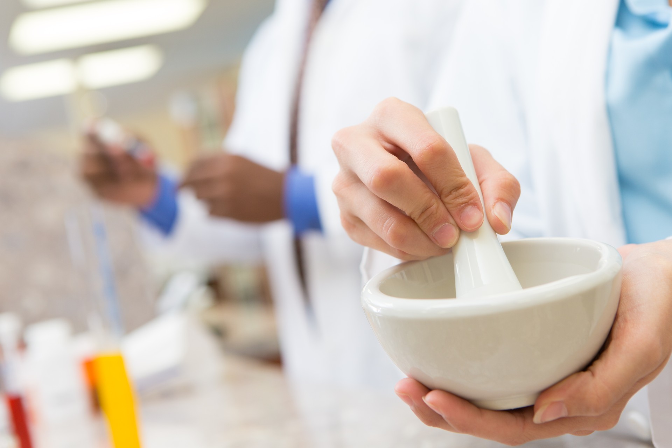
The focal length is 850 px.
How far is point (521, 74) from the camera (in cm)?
61.9
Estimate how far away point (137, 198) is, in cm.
94.6
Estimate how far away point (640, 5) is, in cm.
58.0
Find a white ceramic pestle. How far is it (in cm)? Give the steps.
Location: (478, 243)
Edge pixels: (446, 107), (489, 294)
Apparent size = √((489 − 446)² + (294 − 107)²) = 192 px
True size ≈ 11.4 cm
Depth = focal length × true size ÷ apparent size = 850 × 11.4 ÷ 192 = 50.5 cm
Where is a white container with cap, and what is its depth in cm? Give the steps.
Location: (55, 375)
Edge pixels: (44, 322), (63, 424)
Apparent size = √((63 − 44)² + (424 − 322)²) = 104 px
True size ≈ 10.4 cm
Depth = focal length × true size ÷ apparent size = 850 × 10.4 ÷ 104 = 85.0 cm
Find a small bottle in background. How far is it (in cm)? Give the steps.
Location: (122, 140)
Edge pixels: (92, 122), (155, 161)
Apparent size = √((155 − 92)² + (161 − 122)²) = 74 px
True size ≈ 8.2 cm
Depth = focal length × true size ÷ apparent size = 850 × 8.2 ÷ 74 = 94.2 cm
